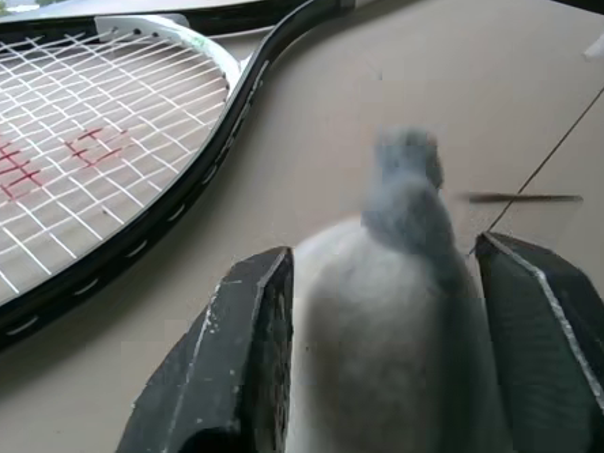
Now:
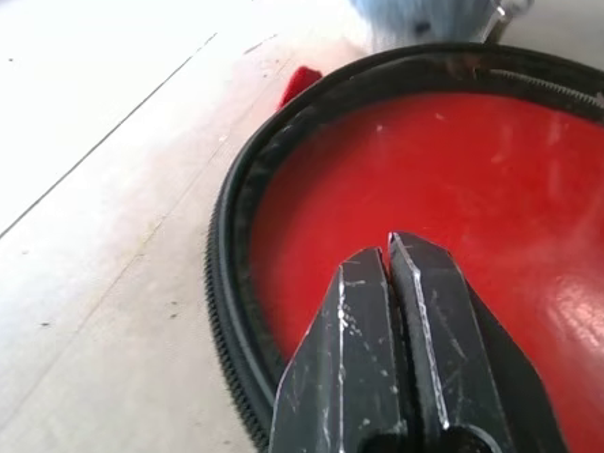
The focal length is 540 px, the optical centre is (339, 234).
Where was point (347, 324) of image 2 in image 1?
moved
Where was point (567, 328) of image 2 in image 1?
out of view
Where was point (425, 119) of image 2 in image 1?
out of view
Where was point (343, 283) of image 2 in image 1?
moved
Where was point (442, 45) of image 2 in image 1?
out of view
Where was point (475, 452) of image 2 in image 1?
on the gripper
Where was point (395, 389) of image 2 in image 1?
on the gripper
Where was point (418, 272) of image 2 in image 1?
moved
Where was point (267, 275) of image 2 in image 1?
out of view
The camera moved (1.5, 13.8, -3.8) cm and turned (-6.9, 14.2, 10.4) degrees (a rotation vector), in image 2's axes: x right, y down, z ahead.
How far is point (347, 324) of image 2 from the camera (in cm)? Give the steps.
In image 1: it moved, so can't triangulate
Depth ≈ 6.7 cm
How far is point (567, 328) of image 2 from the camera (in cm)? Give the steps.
In image 1: out of view, so can't triangulate
Depth ≈ 14.6 cm
